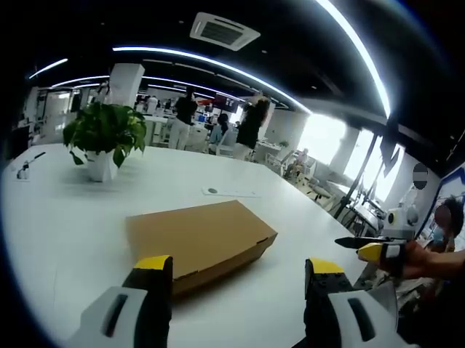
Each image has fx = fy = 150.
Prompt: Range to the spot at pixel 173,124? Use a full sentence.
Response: From where the picture was taken, the spot at pixel 173,124 is about 2.54 m away.

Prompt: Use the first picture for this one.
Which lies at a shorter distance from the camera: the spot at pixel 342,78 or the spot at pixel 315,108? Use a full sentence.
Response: Out of the spot at pixel 342,78 and the spot at pixel 315,108, closest to the camera is the spot at pixel 342,78.

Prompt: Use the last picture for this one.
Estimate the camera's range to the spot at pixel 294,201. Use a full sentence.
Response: The estimated depth of the spot at pixel 294,201 from the camera is 0.80 m.

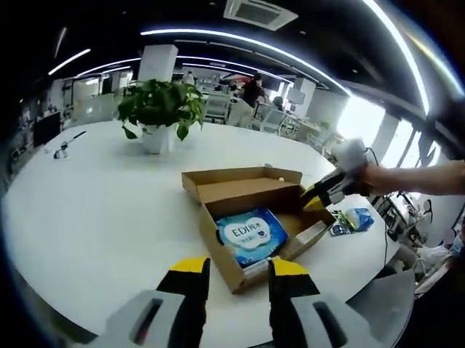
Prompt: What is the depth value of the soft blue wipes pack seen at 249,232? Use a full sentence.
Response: The distance between the lens and the soft blue wipes pack seen at 249,232 is 0.30 m.

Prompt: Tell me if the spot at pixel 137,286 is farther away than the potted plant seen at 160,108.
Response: no

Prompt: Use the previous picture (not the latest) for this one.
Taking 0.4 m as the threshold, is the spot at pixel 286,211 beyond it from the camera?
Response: yes

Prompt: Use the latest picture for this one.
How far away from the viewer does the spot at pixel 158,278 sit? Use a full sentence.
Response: The camera depth at the spot at pixel 158,278 is 0.20 m.

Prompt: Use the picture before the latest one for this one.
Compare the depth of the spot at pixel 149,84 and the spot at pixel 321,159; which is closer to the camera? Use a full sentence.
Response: Between the spot at pixel 149,84 and the spot at pixel 321,159, the one closer to the camera is the spot at pixel 321,159.

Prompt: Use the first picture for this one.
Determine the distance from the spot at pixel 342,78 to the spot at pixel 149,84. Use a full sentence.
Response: The spot at pixel 342,78 and the spot at pixel 149,84 sit about 6.32 m from each other.

